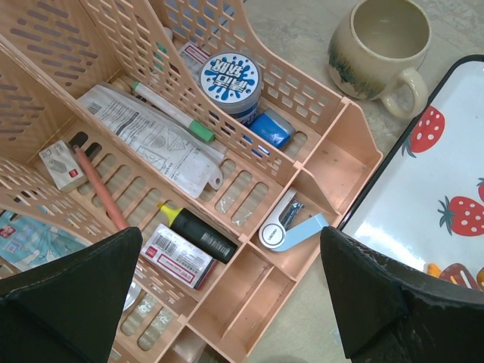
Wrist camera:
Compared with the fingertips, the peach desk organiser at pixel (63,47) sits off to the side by 6.7 inches left.
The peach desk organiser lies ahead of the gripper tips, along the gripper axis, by 8.3 inches.
